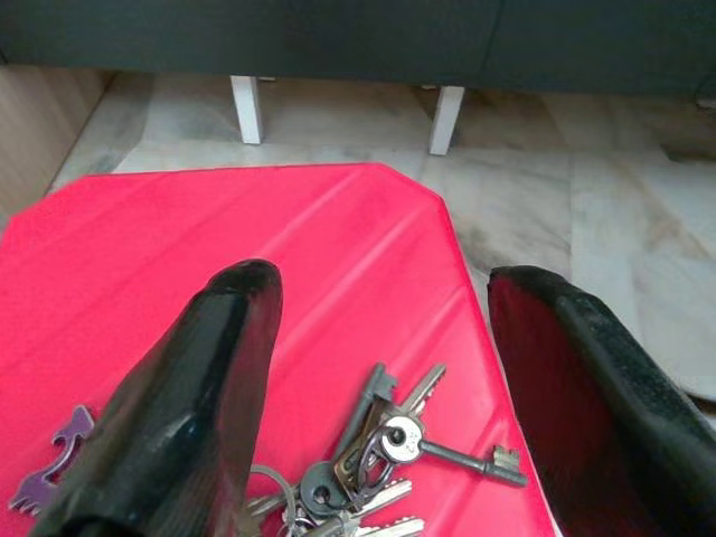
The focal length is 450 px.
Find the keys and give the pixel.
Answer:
(380, 449)

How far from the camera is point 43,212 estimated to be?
0.857 feet

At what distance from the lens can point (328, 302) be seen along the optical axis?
0.766 feet

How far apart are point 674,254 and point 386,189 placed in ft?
2.633

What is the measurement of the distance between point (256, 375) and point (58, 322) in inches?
7.49

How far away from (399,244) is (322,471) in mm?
129

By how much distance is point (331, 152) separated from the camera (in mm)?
942

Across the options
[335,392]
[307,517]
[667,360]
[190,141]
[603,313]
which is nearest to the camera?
[603,313]

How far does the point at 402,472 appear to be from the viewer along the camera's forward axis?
18.3 cm

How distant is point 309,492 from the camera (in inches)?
6.82

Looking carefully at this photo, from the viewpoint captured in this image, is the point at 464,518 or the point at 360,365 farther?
the point at 360,365

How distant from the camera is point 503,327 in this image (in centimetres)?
9.7

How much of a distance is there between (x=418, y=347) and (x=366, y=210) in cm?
9.3

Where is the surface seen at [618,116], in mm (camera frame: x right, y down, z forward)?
(621, -350, 1062)

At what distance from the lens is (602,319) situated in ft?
0.223

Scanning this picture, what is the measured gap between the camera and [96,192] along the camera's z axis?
271 millimetres

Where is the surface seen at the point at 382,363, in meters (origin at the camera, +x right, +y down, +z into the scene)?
(0.012, 0.045, 0.207)

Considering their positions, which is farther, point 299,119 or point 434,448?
point 299,119
